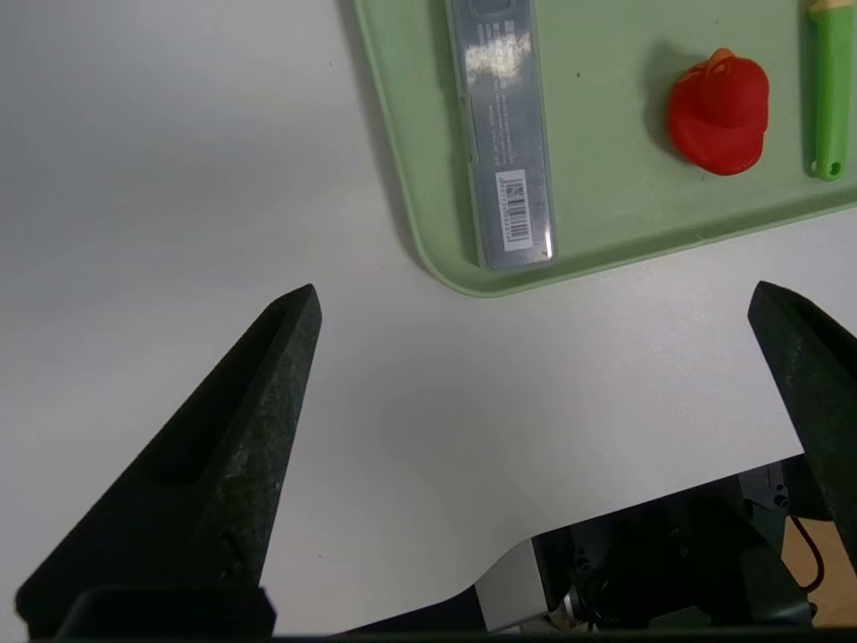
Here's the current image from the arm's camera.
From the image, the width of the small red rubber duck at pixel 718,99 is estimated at 4 cm.
